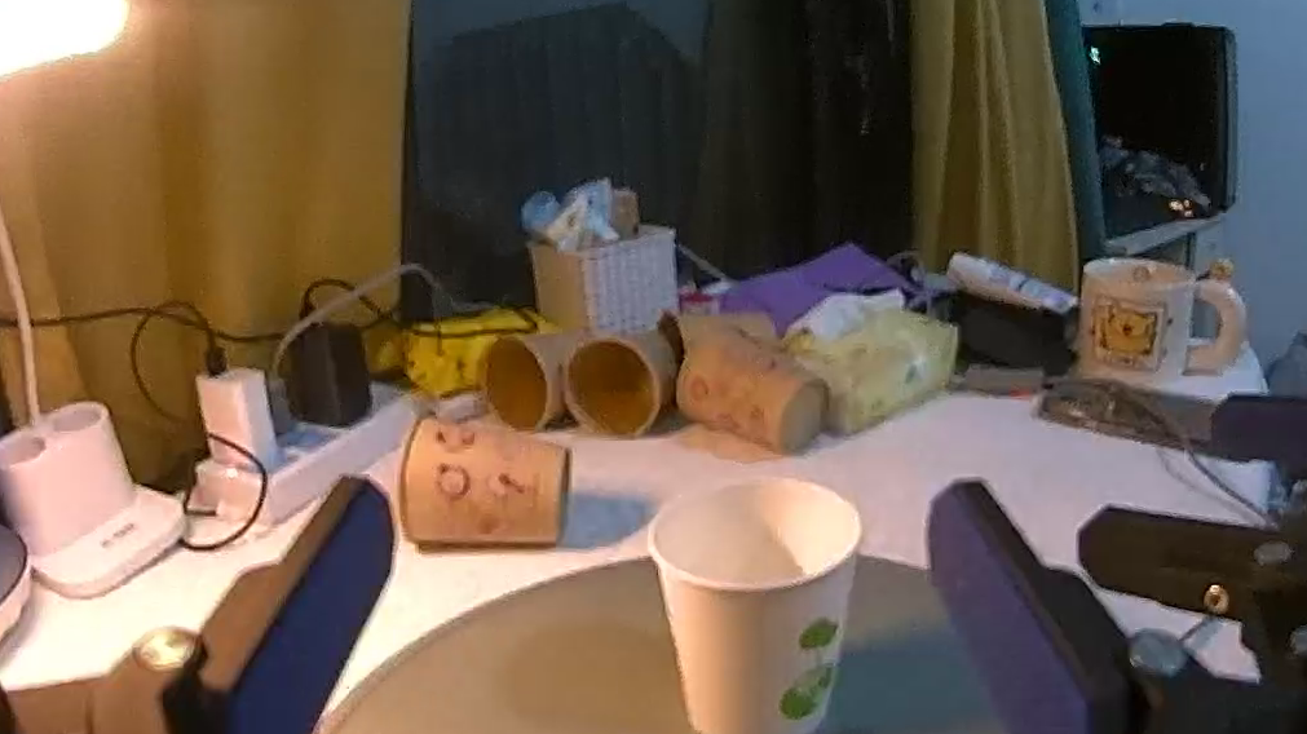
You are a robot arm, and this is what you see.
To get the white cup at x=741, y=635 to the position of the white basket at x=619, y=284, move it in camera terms 5.4 cm to the left, 10.7 cm up and 42.1 cm forward.
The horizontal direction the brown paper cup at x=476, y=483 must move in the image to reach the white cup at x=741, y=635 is right.
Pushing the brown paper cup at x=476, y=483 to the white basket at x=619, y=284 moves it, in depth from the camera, farther
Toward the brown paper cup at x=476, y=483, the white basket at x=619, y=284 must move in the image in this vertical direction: down.
